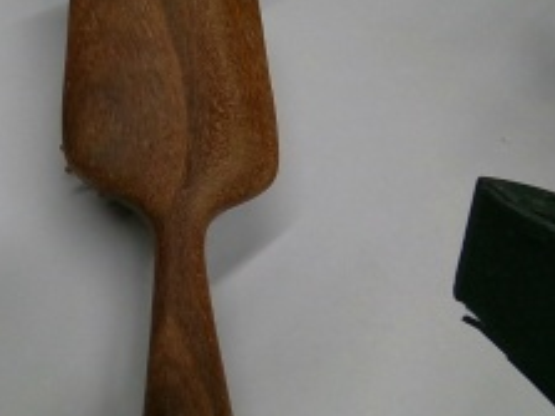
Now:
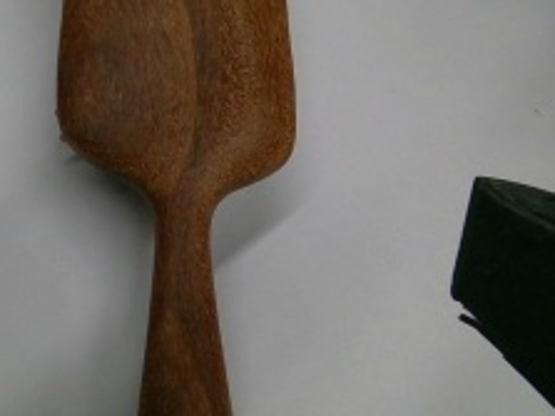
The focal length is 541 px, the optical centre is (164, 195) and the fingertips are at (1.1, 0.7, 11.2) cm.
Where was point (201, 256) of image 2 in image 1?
[197, 266]
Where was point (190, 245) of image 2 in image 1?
[186, 257]
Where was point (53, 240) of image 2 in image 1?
[60, 264]
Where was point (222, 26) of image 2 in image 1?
[208, 65]
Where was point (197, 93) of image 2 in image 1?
[188, 123]
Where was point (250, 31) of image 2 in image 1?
[233, 69]
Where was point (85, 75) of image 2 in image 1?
[88, 111]
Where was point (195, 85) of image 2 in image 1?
[186, 116]
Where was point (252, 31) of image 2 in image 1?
[235, 69]
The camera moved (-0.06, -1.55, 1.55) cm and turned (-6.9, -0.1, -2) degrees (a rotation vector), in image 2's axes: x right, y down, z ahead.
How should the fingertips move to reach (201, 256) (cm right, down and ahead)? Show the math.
Same point in image 1: (197, 266)
Lens distortion: small
Without the rotation = (197, 266) rotated by (6.9, 0.1, 2) degrees = (196, 202)
Shift in y = 202 - 256 = -54 px
Pixels from centre = 202 - 195 = 7 px
Depth = (focal length * move down - pixels from centre * move ahead) / shift = (541 * (-1.55) - 7 * 1.55) / (-54) = (-838.55 - 10.85) / (-54) = -849.4 / (-54) = 15.7 cm
Right of the camera = (x - centre x) * depth / focal length = (201 - 164) * 15.7 / 541 = 1.1 cm
Down from the camera = (y - centre y) * depth / focal length = (256 - 195) * 15.7 / 541 = 1.8 cm
From the fingertips = (right, down, depth) - fingertips = (1.1, 1.8, 15.7) - (1.1, 0.7, 11.2) = (0.0, 1.1, 4.5) cm
Would closing now pinch that exact spot? no
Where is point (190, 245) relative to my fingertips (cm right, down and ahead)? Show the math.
Same point in image 1: (186, 257)
Lens distortion: small
Without the rotation = (186, 257) rotated by (6.9, 0.1, 2) degrees = (186, 192)
Shift in y = 192 - 245 = -53 px
Pixels from centre = 192 - 195 = -3 px
Depth = (focal length * move down - pixels from centre * move ahead) / shift = (541 * (-1.55) - (-3) * 1.55) / (-53) = (-838.55 - (-4.65)) / (-53) = -833.9 / (-53) = 15.7 cm
Right of the camera = (x - centre x) * depth / focal length = (190 - 164) * 15.7 / 541 = 0.8 cm
Down from the camera = (y - centre y) * depth / focal length = (245 - 195) * 15.7 / 541 = 1.5 cm
From the fingertips = (right, down, depth) - fingertips = (0.8, 1.5, 15.7) - (1.1, 0.7, 11.2) = (-0.3, 0.8, 4.5) cm
Would closing now pinch that exact spot? no
